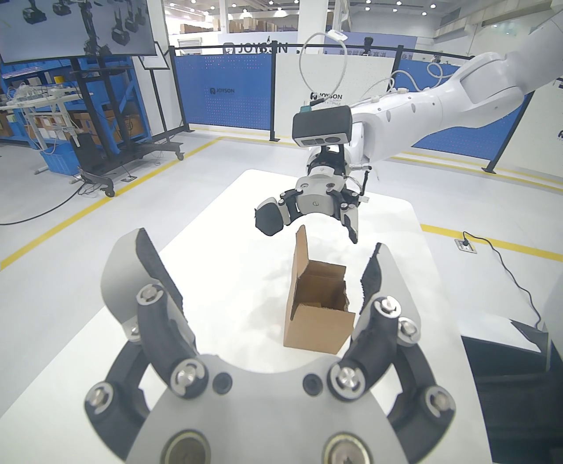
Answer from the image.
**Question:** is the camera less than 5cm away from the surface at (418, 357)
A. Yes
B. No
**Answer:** B.

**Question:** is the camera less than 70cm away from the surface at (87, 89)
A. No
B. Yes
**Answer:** A.

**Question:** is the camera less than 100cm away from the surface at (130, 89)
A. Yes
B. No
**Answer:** B.

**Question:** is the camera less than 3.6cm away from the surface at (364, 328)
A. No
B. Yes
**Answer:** A.

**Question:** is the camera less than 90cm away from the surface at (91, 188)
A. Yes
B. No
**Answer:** B.

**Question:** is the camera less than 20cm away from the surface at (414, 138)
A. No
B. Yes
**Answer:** A.

